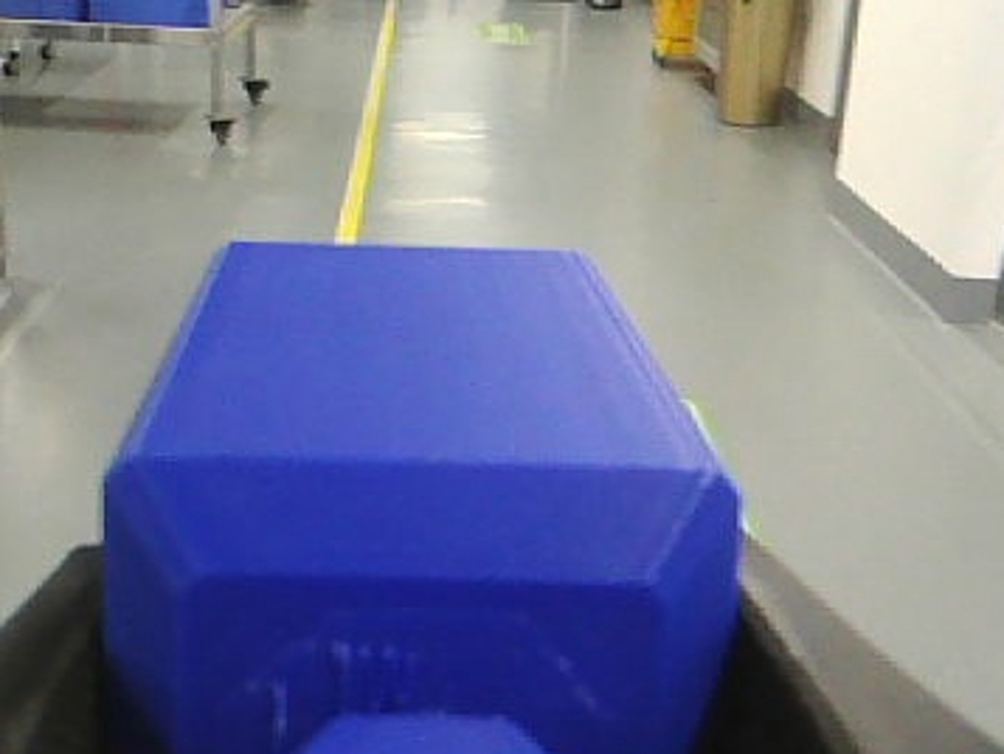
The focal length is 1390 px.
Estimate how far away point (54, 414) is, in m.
2.59
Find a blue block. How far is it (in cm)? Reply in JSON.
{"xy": [412, 485], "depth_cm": 10.1}
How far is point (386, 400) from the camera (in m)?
0.11
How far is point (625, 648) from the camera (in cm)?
9.4
